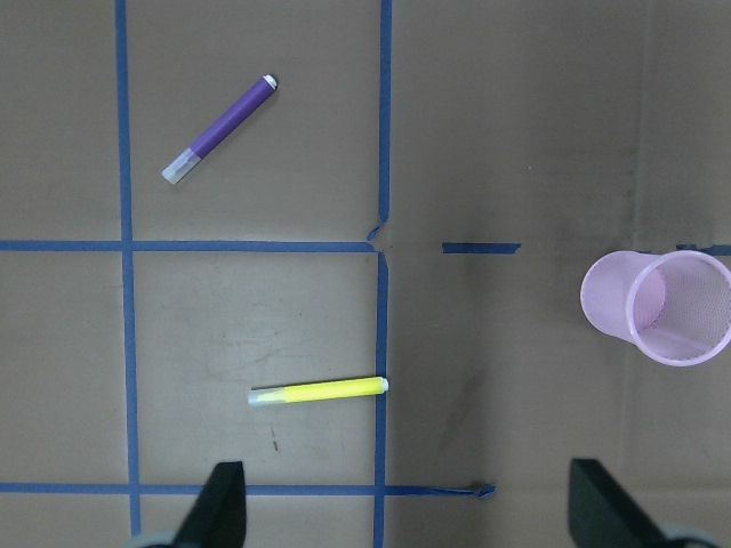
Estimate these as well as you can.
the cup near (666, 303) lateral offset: Right 10.5 inches.
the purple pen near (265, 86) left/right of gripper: Left.
